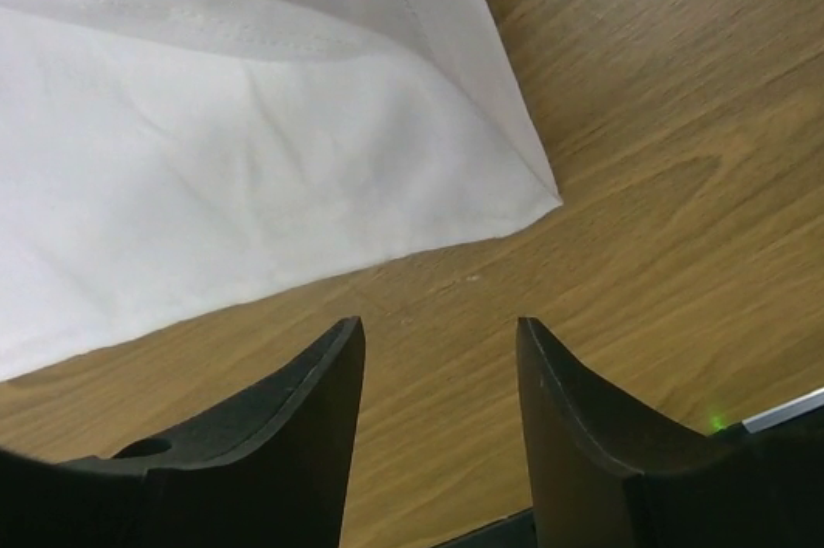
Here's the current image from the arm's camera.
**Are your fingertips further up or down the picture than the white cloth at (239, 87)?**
In the picture, the fingertips appear further down.

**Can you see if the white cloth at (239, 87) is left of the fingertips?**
yes

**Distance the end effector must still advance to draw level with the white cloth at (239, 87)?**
About 0.058 m, forward only.

